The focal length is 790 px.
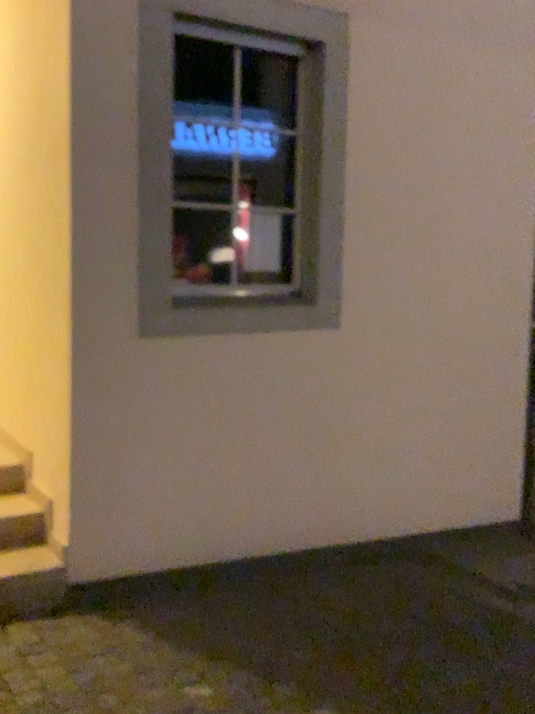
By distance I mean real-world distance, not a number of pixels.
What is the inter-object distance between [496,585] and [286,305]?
1.77 m

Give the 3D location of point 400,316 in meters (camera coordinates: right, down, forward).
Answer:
(0.71, -0.21, 4.20)

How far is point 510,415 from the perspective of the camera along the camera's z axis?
4736 mm

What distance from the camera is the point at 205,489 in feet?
12.1

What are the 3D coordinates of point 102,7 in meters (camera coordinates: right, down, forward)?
(-0.66, -1.39, 3.12)

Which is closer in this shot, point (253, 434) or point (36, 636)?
point (36, 636)

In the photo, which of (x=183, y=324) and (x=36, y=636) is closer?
(x=36, y=636)

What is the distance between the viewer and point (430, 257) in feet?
13.9

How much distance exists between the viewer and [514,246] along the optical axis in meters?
4.58

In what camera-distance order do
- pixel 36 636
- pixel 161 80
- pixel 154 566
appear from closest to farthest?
pixel 36 636 → pixel 161 80 → pixel 154 566

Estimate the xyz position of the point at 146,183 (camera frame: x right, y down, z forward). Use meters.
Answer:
(-0.51, -0.73, 3.34)

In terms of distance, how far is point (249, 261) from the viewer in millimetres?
3802

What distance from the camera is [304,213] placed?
12.8 feet

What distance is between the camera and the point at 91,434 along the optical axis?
3359 millimetres

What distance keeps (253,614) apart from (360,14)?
9.29 ft

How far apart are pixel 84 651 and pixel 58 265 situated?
5.38ft

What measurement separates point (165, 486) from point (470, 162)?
2400mm

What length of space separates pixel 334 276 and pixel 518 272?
1352mm

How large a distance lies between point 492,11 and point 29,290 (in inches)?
114

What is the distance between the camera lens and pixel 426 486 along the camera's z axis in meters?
4.45

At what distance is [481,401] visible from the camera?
4.60 m

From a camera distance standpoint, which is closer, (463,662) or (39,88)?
(463,662)

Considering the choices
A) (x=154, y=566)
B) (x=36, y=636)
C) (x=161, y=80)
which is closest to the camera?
(x=36, y=636)
